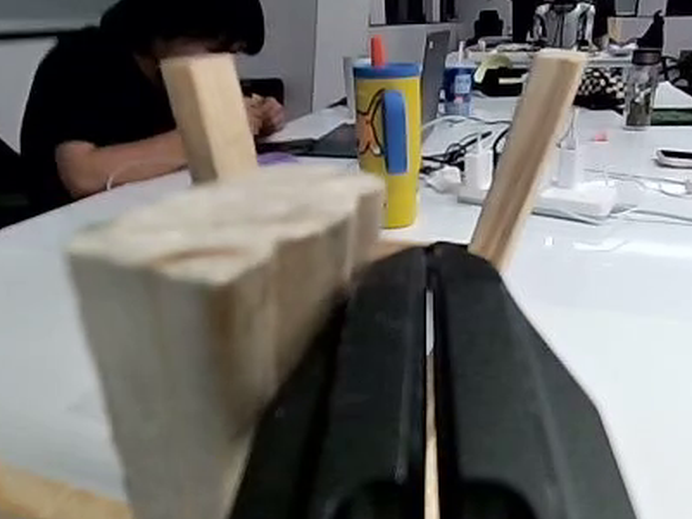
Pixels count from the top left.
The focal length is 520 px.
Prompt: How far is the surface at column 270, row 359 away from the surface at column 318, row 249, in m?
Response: 0.017 m

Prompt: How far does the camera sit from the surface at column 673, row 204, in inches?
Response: 28.0 in

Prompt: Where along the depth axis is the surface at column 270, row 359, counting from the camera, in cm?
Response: 7.5 cm

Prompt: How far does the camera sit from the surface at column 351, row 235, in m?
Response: 0.085 m

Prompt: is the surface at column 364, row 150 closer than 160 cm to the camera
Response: yes

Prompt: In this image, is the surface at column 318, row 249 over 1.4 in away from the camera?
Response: yes

